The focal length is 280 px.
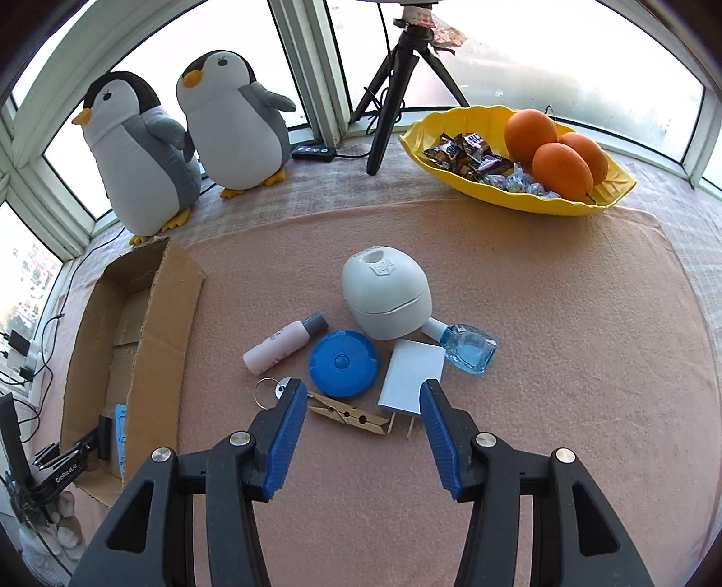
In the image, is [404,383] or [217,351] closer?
[404,383]

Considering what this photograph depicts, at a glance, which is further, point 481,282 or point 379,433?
point 481,282

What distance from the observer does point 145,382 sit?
6.45 inches

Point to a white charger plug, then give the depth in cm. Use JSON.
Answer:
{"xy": [411, 377], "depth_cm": 16.7}

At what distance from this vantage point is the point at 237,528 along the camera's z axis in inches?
1.70

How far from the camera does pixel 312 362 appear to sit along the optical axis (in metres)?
0.195

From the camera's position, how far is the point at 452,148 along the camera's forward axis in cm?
25.9

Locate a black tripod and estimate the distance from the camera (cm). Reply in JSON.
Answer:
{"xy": [393, 90], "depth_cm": 22.9}

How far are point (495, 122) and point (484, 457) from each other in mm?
398

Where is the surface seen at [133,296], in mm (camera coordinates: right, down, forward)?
(-310, -23, 284)

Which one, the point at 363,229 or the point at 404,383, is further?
the point at 363,229

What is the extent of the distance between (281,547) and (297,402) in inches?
5.80

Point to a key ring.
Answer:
(271, 391)

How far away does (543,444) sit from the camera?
0.149 m

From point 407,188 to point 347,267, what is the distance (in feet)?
0.511

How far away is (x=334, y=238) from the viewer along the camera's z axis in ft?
0.868

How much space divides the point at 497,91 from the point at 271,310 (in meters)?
0.455

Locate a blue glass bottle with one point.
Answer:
(469,355)

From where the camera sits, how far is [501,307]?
203mm

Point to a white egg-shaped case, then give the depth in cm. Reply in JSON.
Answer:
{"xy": [386, 294], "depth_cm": 16.2}

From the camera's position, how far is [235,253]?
0.281 m

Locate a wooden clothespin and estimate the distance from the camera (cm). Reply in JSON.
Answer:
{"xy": [348, 418], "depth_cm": 17.4}

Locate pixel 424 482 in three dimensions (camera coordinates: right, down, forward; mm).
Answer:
(41, 111, 156)
